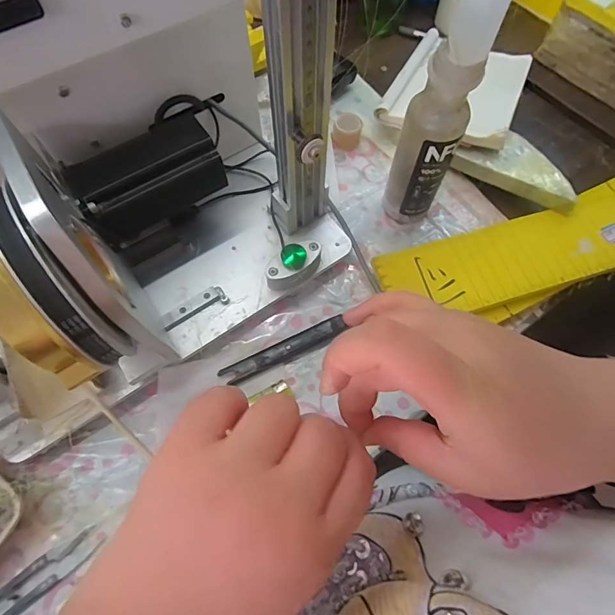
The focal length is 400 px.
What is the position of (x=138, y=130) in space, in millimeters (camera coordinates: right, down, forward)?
(-151, -159, 347)

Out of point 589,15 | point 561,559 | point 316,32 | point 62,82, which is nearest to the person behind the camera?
point 561,559

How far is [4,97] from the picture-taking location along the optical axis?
0.868 ft

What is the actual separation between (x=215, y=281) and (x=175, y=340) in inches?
2.61

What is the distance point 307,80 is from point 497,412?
22.3 cm

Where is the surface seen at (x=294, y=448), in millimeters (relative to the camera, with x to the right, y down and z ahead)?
(-5, 55, 161)

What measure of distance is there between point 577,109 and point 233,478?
2.060 ft

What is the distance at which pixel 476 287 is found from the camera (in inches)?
14.85

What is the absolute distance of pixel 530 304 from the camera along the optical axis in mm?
387

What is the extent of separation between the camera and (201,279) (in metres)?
0.382

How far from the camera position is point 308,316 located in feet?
1.285

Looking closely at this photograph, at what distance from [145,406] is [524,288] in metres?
0.368

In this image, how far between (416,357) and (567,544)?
13.2 cm

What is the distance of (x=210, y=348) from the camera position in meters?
0.376

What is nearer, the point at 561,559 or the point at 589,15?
the point at 561,559

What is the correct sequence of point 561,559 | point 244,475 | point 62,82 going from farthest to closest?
point 62,82 > point 561,559 > point 244,475

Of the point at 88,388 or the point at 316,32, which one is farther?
the point at 88,388

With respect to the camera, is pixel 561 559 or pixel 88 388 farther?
pixel 88 388

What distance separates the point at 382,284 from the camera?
0.382 m

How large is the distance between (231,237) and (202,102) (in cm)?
12.7

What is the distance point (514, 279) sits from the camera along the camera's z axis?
385 millimetres

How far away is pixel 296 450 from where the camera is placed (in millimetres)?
160

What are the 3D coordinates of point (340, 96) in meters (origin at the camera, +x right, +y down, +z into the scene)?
(0.042, -0.274, 0.501)
